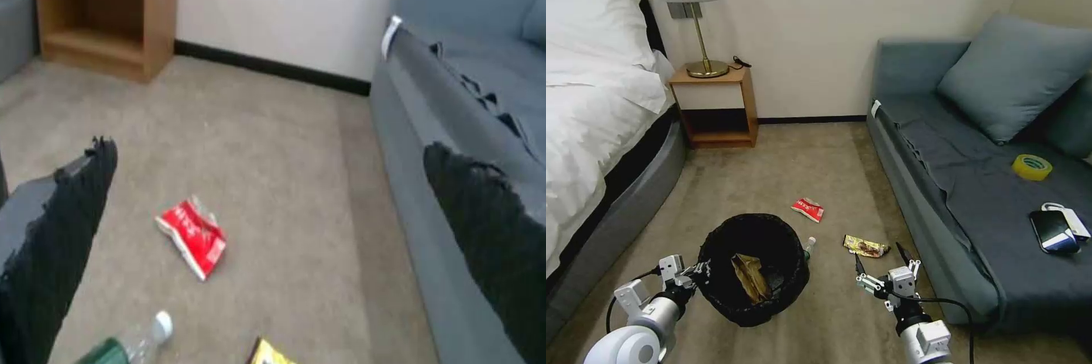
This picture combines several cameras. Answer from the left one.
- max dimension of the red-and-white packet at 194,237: 6.0 in
